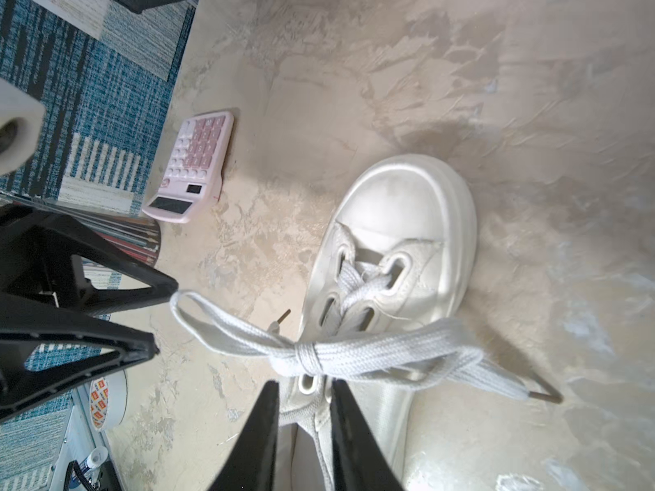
Operator: If a point cloud filter discards everything nearer than a cutoff distance, which of the pink calculator or the knot could survive while the other is cut?
Robot: The pink calculator.
Operator: If one arm comes in from the left edge of the photo and another from the right, which arm is nearer to the pink calculator, left or right?
Robot: Left.
Operator: Should the operator aim the camera further right or left to push the pink calculator out of the frame sooner?
Robot: Right.
Operator: If someone said the pink calculator is farther from the camera than the knot, would they be wrong or right?
Robot: Right.
